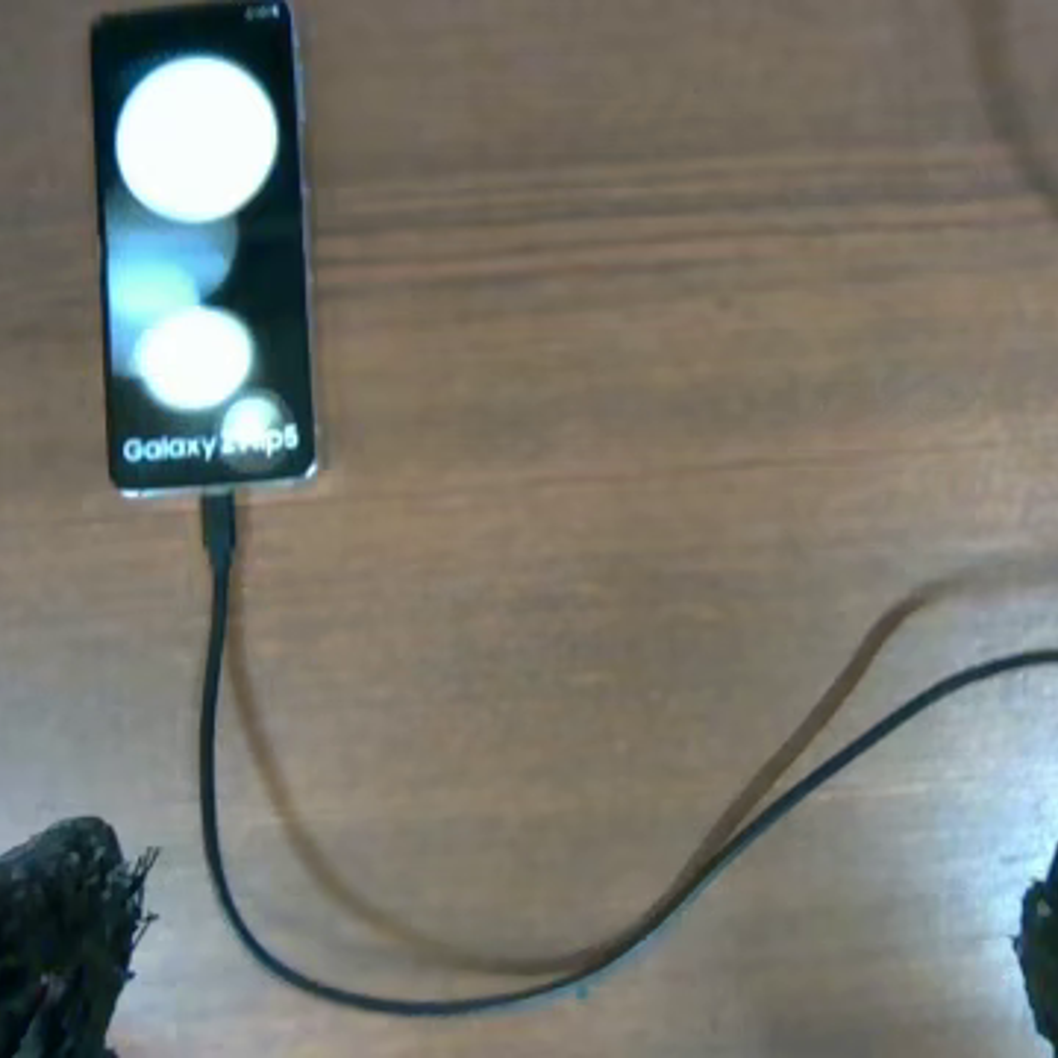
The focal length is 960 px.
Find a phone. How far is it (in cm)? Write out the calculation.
Position in the image: (210, 424)
Edges: (100, 253), (306, 243)
Span in the image = √((306 − 100)² + (253 − 243)²) = 206 px
Actual span ≈ 7.2 cm
Depth = focal length × actual span ÷ span in the image = 960 × 7.2 ÷ 206 = 33.6 cm
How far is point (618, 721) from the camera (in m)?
0.31
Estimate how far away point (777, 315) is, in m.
0.31
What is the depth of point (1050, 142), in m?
0.31
